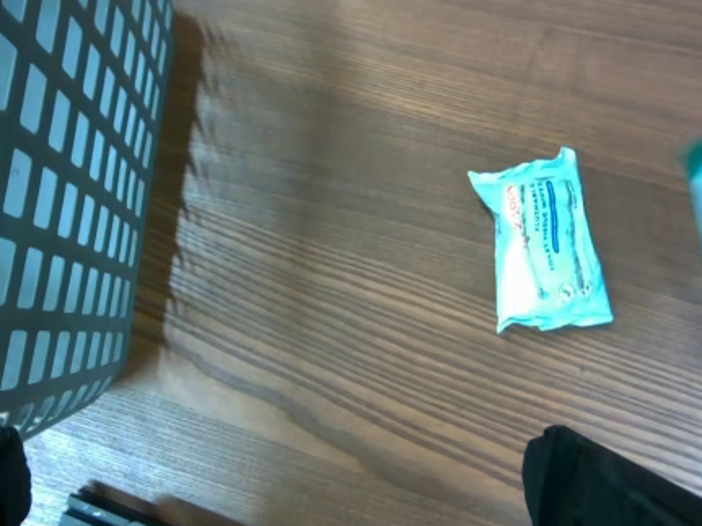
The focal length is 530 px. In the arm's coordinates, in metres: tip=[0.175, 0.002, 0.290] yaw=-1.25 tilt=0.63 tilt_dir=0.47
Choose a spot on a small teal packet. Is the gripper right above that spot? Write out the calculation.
Small teal packet: at (552, 297)
Going straight down, the gripper lands at: (326, 379)
Error right in the image ≈ 0.153 m
Error up in the image ≈ 0.058 m
Image right, in the arm's axes = (cos(yaw), sin(yaw)) = (cos(-1.25), sin(-1.25)) = (0.315, -0.949)
Image up, in the arm's axes = (-sin(yaw), cos(yaw)) = (0.949, 0.315)
Move = error right · image right + error up · image up = 0.153 · (0.315, -0.949) + 0.058 · (0.949, 0.315) = (0.103, -0.127) m
New position = tip + move = (0.175, 0.002) + (0.103, -0.127) = (0.278, -0.125) m
Distance to move = √(0.103² + (-0.127)²) = 0.164 m
Lined up (within 0.02 m)? 0.164 ≥ 0.02, so no
